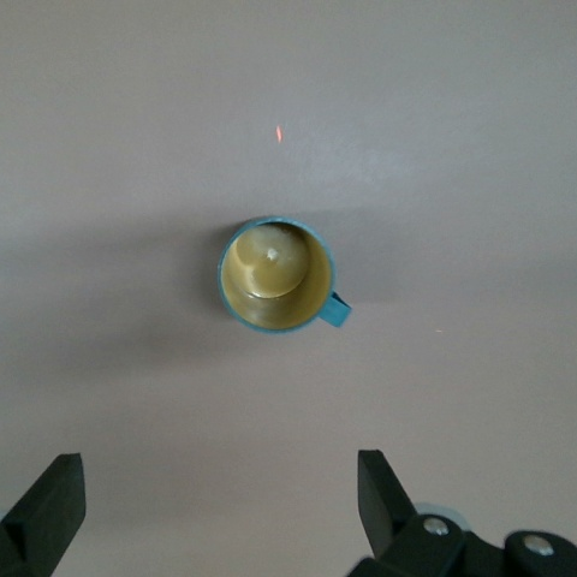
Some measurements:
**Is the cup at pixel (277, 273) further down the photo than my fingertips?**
No.

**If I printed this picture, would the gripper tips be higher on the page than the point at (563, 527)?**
Yes.

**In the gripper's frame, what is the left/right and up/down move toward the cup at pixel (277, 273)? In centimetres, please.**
You'd move 3.5 cm right and 4.6 cm up.

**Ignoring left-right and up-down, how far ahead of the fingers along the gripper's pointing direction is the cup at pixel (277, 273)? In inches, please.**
It's 9.9 in.

